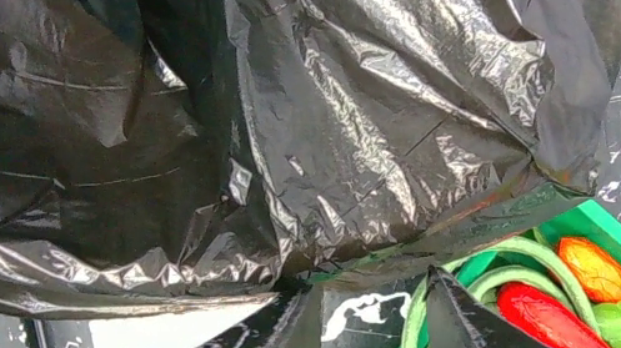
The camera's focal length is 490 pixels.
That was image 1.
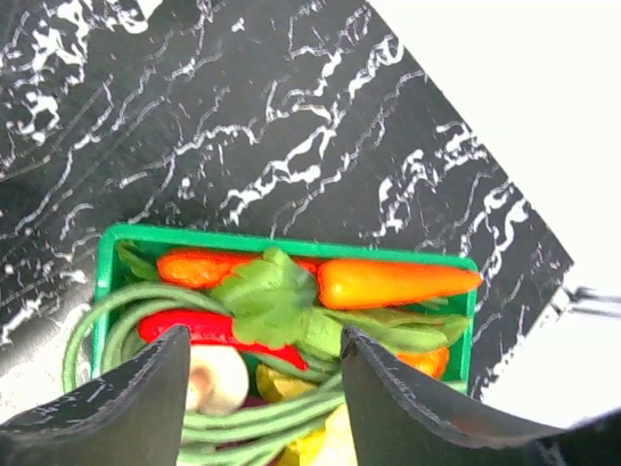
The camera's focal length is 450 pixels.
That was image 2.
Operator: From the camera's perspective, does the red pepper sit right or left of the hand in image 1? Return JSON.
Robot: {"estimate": "right"}
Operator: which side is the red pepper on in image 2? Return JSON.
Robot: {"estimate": "left"}
